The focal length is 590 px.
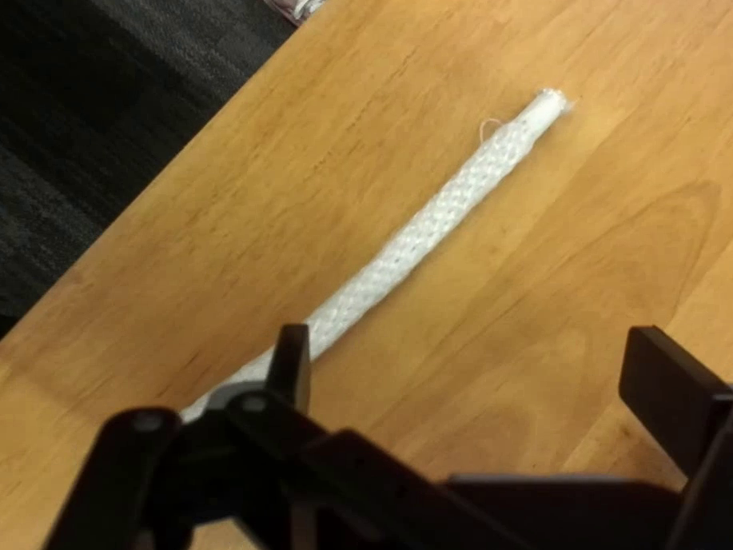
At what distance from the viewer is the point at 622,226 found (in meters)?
0.282

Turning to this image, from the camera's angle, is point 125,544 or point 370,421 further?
point 370,421

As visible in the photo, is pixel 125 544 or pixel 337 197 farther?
pixel 337 197

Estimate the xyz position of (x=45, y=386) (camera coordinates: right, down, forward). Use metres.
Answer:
(-0.138, 0.048, 0.250)

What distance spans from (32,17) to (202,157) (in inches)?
39.96

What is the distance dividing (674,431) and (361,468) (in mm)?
86

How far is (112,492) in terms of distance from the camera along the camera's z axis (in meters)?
0.089

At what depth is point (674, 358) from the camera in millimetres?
136

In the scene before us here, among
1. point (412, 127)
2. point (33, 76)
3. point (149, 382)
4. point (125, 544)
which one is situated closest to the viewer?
point (125, 544)

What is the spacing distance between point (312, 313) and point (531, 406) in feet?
0.357

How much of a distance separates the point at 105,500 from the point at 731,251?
29.6 centimetres

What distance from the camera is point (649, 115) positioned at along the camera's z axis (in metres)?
0.289

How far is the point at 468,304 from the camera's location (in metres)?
0.271

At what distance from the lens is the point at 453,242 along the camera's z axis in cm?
27.5

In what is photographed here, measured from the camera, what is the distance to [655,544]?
0.269 ft

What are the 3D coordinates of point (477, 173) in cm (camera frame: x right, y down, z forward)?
(5.1, -4.7, 26.9)

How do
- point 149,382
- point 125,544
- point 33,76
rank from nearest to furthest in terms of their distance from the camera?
point 125,544 < point 149,382 < point 33,76

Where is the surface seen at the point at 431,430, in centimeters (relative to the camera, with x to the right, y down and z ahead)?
(2.9, 7.0, 26.2)

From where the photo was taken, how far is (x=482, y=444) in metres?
0.263

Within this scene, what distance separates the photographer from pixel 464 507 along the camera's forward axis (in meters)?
0.077

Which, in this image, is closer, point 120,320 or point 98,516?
point 98,516

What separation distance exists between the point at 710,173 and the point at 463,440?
176mm

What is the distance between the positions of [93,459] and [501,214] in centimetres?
22.0
